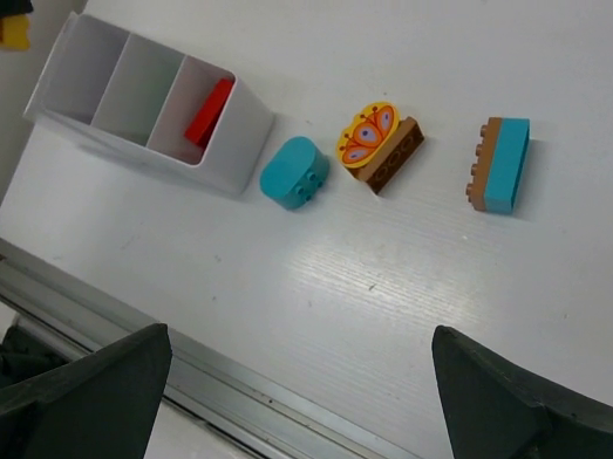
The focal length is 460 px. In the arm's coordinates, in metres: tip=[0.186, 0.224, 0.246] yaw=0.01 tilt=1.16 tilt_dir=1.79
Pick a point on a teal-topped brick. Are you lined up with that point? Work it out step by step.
Teal-topped brick: at (502, 164)
Where the gripper would land, going straight down: (442, 368)
Offset right in the image ~ 0.058 m
Offset up in the image ~ 0.142 m
Image right, in the arm's axes = (cos(yaw), sin(yaw)) = (cos(0.01), sin(0.01)) = (1.000, 0.010)
Image up, in the arm's axes = (-sin(yaw), cos(yaw)) = (-0.010, 1.000)
Move = offset right * image right + offset up * image up = 0.058 * (1.000, 0.010) + 0.142 * (-0.010, 1.000) = (0.057, 0.143) m
Target = tip + move = (0.186, 0.224) + (0.057, 0.143) = (0.243, 0.367) m
Distance to move = sqrt(0.057**2 + 0.143**2) = 0.154 m
Lined up (within 0.02 m)? 0.154 >= 0.02, so no
